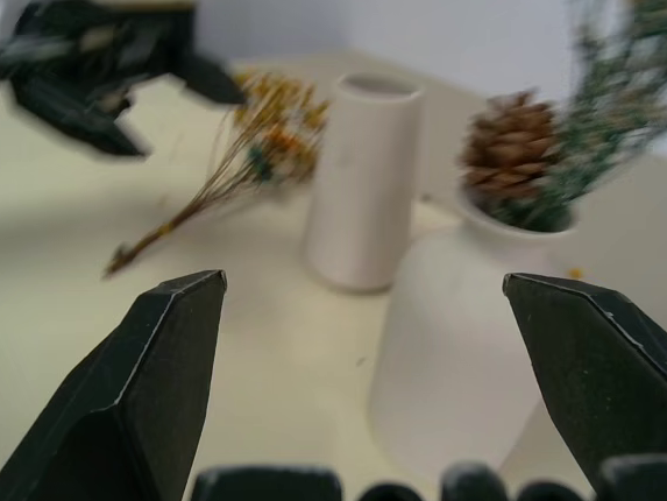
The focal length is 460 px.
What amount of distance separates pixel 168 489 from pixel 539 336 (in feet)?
0.234

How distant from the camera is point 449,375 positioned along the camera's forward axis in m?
0.181

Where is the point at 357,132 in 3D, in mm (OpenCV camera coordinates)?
(14, -69, 268)

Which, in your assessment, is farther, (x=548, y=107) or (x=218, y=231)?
(x=218, y=231)

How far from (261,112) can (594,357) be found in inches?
15.97

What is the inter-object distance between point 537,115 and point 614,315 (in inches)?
3.89

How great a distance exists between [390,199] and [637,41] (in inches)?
6.74

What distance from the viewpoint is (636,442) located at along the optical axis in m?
0.066

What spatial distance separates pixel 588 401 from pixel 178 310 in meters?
0.069

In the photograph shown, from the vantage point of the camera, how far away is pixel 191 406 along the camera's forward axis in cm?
7.9

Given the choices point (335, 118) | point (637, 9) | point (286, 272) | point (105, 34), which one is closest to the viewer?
point (637, 9)

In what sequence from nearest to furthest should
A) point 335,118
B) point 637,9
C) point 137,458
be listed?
1. point 137,458
2. point 637,9
3. point 335,118

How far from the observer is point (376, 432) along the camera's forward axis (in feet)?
0.769

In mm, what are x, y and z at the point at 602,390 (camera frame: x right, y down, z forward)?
(42, 22, 73)

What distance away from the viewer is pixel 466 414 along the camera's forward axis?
0.610 feet

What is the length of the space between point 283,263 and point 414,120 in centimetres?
14.4

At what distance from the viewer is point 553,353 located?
8.7 centimetres

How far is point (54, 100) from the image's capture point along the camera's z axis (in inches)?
7.68

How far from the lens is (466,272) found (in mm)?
171

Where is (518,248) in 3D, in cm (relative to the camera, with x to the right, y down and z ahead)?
(6.5, -0.1, 16.1)

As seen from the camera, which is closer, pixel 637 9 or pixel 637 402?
pixel 637 402

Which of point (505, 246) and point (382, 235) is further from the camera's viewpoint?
point (382, 235)

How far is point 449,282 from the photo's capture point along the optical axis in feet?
0.572
